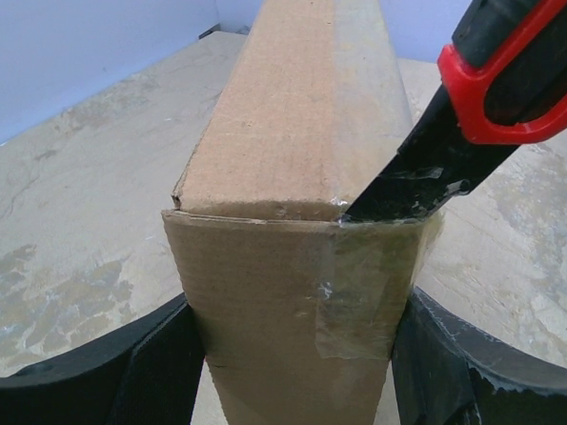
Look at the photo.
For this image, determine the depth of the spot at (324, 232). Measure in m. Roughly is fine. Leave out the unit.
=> 0.09
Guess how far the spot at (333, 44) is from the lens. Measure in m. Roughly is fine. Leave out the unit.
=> 0.16
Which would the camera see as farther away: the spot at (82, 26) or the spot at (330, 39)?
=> spot at (82, 26)
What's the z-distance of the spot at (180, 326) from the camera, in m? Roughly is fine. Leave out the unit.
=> 0.11
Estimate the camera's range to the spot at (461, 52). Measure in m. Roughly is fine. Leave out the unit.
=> 0.07
